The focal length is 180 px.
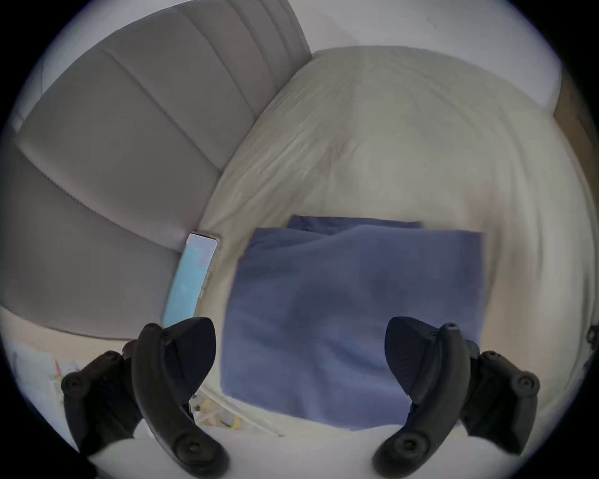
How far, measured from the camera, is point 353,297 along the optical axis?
0.496 ft

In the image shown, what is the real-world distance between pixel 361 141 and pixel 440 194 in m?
0.130

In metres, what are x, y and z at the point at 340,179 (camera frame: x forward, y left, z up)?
(0.207, -0.050, 0.075)

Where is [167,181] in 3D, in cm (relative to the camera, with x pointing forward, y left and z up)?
(20.7, 19.6, 8.8)

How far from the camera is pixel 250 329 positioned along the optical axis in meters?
0.169

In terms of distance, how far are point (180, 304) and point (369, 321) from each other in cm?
24.3

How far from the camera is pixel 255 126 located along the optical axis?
31.9 cm

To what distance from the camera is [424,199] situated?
167mm

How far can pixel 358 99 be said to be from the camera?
260 mm

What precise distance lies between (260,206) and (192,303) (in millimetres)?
162

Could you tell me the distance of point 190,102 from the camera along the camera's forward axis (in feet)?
0.642

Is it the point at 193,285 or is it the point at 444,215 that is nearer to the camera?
the point at 444,215

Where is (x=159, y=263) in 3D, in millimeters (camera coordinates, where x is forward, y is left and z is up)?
(214, 213, -36)

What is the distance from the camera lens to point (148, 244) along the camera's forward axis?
194 mm

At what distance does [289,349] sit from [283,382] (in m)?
0.039

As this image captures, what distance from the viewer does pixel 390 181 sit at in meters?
0.187

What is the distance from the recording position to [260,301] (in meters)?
0.176

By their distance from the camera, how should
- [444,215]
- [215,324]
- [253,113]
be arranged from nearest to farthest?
[444,215]
[215,324]
[253,113]

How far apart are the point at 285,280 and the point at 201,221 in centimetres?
18.2

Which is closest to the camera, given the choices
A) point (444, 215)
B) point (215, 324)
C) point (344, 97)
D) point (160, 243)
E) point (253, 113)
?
point (444, 215)

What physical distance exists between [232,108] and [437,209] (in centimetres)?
39.3

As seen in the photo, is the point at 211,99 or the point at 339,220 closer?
the point at 339,220

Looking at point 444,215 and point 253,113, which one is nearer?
point 444,215
